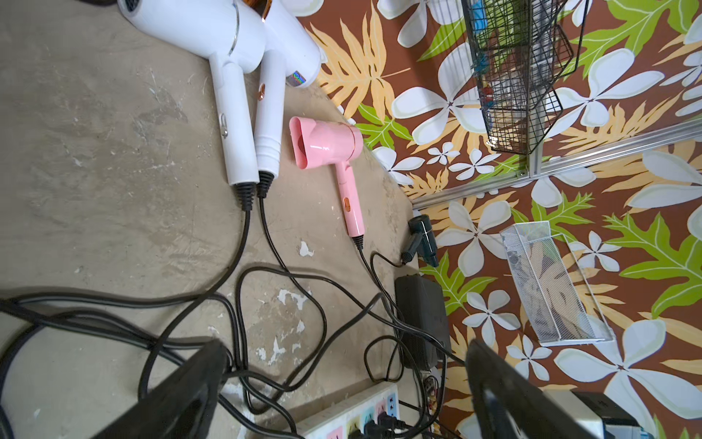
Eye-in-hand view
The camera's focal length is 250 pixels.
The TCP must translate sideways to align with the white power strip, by 0.017 meters left.
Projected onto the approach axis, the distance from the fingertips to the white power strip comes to 0.097 meters.
